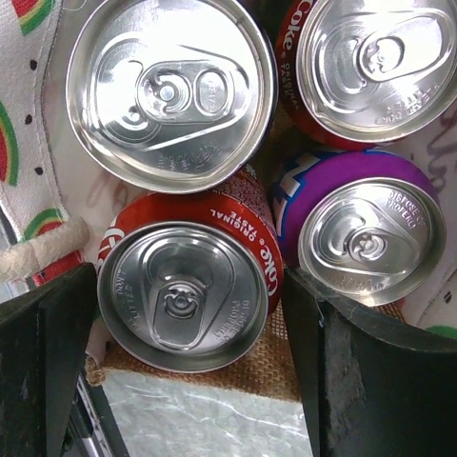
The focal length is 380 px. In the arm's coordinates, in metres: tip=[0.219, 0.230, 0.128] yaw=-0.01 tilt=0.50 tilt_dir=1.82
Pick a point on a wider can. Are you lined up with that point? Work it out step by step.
Wider can: at (171, 78)
Where the gripper would land: (195, 268)
Gap right in the picture ≈ -0.002 m
Gap up in the picture ≈ 0.071 m
Picture right, in the arm's axes = (cos(yaw), sin(yaw)) = (cos(-0.01), sin(-0.01)) = (1.000, -0.010)
Picture up, in the arm's axes = (-sin(yaw), cos(yaw)) = (0.010, 1.000)
Move = gap right × picture right + gap up × picture up = -0.002 × (1.000, -0.010) + 0.071 × (0.010, 1.000) = (-0.001, 0.071) m
Goal = tip + move = (0.219, 0.230) + (-0.001, 0.071) = (0.218, 0.301) m
Distance to move = √((-0.001)² + 0.071²) = 0.071 m
Lined up (within 0.02 m)? 0.071 ≥ 0.02, so no
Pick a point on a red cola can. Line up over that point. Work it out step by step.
Red cola can: at (235, 208)
Where the gripper would land: (195, 268)
Gap right in the picture ≈ 0.016 m
Gap up in the picture ≈ 0.032 m
Picture right, in the arm's axes = (cos(yaw), sin(yaw)) = (cos(-0.01), sin(-0.01)) = (1.000, -0.010)
Picture up, in the arm's axes = (-sin(yaw), cos(yaw)) = (0.010, 1.000)
Move = gap right × picture right + gap up × picture up = 0.016 × (1.000, -0.010) + 0.032 × (0.010, 1.000) = (0.016, 0.032) m
Goal = tip + move = (0.219, 0.230) + (0.016, 0.032) = (0.235, 0.262) m
Distance to move = √(0.016² + 0.032²) = 0.036 m
Lined up before the move (within 0.02 m)? 0.036 ≥ 0.02, so no
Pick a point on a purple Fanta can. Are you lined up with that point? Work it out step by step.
Purple Fanta can: at (360, 218)
Where the gripper would land: (195, 268)
Gap right in the picture ≈ 0.060 m
Gap up in the picture ≈ 0.024 m
Picture right, in the arm's axes = (cos(yaw), sin(yaw)) = (cos(-0.01), sin(-0.01)) = (1.000, -0.010)
Picture up, in the arm's axes = (-sin(yaw), cos(yaw)) = (0.010, 1.000)
Move = gap right × picture right + gap up × picture up = 0.060 × (1.000, -0.010) + 0.024 × (0.010, 1.000) = (0.060, 0.023) m
Goal = tip + move = (0.219, 0.230) + (0.060, 0.023) = (0.279, 0.253) m
Distance to move = √(0.060² + 0.023²) = 0.064 m
Lined up (within 0.02 m)? 0.064 ≥ 0.02, so no
